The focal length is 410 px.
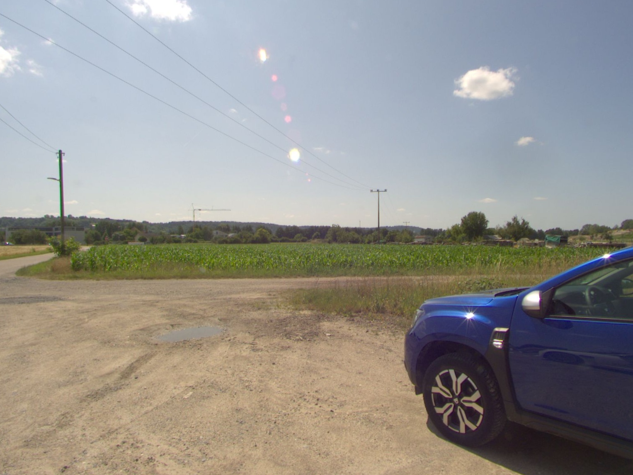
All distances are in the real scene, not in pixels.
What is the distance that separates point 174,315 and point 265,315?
185 centimetres

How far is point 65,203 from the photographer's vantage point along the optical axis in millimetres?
32718

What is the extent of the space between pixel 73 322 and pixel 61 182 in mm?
29565

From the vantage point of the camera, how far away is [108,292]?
12328 millimetres

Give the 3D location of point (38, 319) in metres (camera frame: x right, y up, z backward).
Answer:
(-5.40, -1.54, -8.05)

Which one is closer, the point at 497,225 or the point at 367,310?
the point at 367,310

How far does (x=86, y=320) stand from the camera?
322 inches

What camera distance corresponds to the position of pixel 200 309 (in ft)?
30.4

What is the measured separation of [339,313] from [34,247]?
214 ft

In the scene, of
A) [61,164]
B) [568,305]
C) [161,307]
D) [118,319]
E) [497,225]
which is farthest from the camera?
[497,225]

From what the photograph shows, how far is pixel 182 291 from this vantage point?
12.4 m

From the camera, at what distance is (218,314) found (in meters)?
8.82

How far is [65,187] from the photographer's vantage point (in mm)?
32756

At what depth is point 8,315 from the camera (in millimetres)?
8496

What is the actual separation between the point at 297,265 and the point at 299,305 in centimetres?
878

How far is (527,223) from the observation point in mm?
78165

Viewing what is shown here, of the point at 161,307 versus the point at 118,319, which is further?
the point at 161,307

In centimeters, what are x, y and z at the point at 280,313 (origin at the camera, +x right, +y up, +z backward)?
(-79, -161, -892)

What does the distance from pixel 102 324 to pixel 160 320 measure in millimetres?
999

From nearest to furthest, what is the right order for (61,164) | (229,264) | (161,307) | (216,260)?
1. (161,307)
2. (229,264)
3. (216,260)
4. (61,164)

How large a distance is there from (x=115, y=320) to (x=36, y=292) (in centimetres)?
600

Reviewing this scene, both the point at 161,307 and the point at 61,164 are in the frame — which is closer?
the point at 161,307

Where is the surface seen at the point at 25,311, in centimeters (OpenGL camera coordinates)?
(-635, -156, -905)
